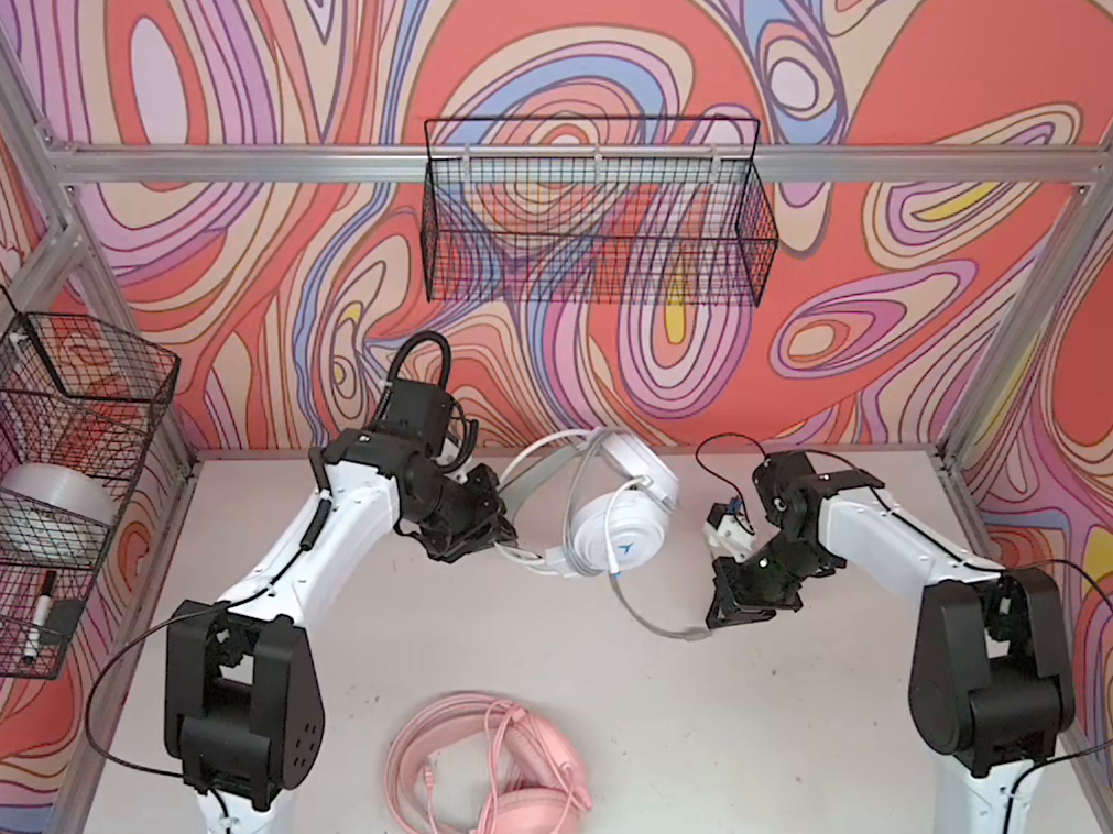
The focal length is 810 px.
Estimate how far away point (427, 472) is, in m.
0.738
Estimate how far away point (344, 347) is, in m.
1.141
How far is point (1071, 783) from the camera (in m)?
0.909
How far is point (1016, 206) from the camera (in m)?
0.999
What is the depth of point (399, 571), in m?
1.096
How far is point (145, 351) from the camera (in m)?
0.861
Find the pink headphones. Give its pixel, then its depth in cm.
(538, 808), 79.4 cm
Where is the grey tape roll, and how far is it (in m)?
(76, 494), 0.751 m
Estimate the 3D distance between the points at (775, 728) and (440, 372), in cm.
56.4
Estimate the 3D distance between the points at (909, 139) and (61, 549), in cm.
102.3
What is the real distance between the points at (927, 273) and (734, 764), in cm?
69.6
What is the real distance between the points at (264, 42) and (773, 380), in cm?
78.6
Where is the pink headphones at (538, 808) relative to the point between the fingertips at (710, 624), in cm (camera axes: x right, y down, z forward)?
-21.2, 15.9, -19.3
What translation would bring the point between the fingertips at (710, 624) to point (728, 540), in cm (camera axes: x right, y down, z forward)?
1.3, -10.3, -3.5
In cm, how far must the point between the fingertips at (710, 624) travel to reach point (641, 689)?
11.6
